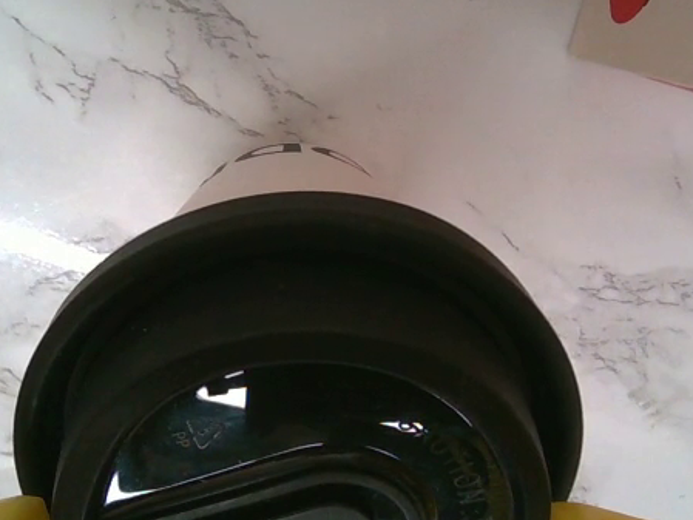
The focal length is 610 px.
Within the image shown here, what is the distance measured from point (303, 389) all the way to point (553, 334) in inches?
1.55

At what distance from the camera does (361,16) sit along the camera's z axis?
17.3 centimetres

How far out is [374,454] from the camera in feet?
0.258

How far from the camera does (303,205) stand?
8.1 cm

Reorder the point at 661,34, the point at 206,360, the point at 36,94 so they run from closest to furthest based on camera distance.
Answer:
the point at 206,360 < the point at 661,34 < the point at 36,94

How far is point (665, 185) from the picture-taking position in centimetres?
20.3

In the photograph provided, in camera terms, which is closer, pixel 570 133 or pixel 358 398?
pixel 358 398

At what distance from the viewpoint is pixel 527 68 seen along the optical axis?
0.603 ft

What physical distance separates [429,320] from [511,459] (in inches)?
0.84

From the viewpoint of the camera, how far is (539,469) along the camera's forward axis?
0.270 feet

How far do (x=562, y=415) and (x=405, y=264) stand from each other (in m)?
0.035

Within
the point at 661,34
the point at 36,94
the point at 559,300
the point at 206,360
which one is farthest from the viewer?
the point at 559,300

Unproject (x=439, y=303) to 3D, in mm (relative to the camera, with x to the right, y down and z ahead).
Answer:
(12, 6, 84)

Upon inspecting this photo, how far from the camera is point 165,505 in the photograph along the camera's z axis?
0.254 feet

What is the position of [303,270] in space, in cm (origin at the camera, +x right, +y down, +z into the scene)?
(-0.6, 0.2, 8.0)

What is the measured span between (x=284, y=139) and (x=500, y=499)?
127mm

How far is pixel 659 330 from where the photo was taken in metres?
0.225

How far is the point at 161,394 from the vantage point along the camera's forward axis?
0.071 m

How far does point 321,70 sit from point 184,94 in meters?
0.040

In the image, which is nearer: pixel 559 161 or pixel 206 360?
pixel 206 360

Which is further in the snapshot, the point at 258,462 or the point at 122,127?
the point at 122,127

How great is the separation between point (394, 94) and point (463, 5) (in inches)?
1.17

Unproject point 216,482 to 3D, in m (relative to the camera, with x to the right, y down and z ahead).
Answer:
(-0.017, 0.029, 0.078)
